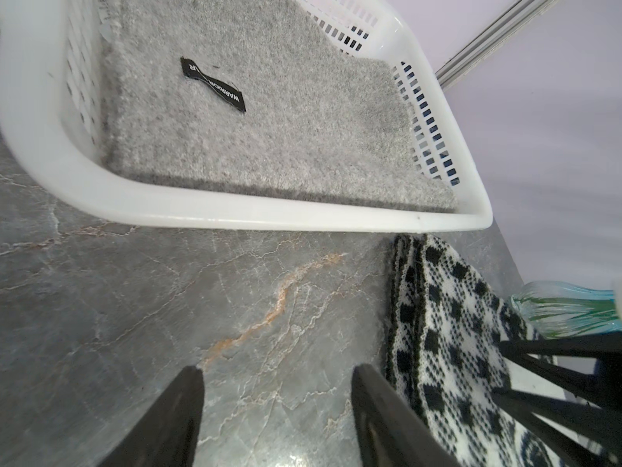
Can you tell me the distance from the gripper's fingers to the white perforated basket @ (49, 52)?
About 0.127 meters.
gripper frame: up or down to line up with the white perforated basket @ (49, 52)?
Up.
